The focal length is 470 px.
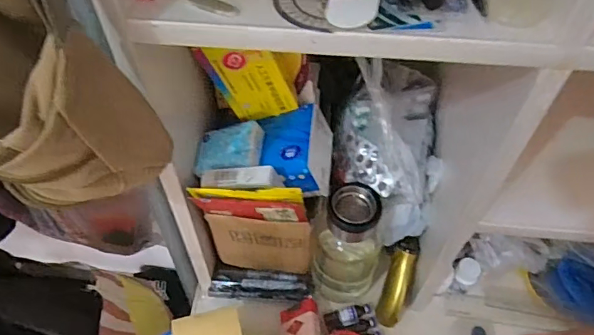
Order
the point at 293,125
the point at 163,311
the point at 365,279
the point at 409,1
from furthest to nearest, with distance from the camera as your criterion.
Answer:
the point at 163,311, the point at 365,279, the point at 293,125, the point at 409,1

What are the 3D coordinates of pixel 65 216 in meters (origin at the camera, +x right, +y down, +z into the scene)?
(-0.352, 0.074, 0.715)

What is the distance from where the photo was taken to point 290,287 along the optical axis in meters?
0.653

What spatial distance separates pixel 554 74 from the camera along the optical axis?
1.048 feet

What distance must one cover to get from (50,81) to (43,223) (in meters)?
0.520

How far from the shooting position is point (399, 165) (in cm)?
54.3

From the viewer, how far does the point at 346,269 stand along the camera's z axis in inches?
24.85

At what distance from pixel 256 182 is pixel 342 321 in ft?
0.918

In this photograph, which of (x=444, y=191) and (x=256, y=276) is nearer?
(x=444, y=191)

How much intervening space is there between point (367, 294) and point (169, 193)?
1.051 ft

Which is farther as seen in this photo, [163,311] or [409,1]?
[163,311]

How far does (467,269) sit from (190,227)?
384 millimetres

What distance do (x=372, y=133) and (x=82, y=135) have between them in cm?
35.0

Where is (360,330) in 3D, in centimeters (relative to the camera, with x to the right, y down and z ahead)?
(8.7, 22.4, 64.8)

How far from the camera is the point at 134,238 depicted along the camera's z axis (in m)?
0.736

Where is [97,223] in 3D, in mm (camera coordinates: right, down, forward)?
(-313, 88, 737)

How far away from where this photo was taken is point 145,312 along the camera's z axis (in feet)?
2.253

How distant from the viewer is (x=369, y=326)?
2.124ft

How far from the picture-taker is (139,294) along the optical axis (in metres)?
0.683

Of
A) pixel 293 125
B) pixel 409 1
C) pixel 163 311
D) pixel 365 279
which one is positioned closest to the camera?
pixel 409 1

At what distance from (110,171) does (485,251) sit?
1.586 ft

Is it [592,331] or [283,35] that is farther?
[592,331]

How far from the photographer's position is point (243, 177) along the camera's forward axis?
19.01 inches
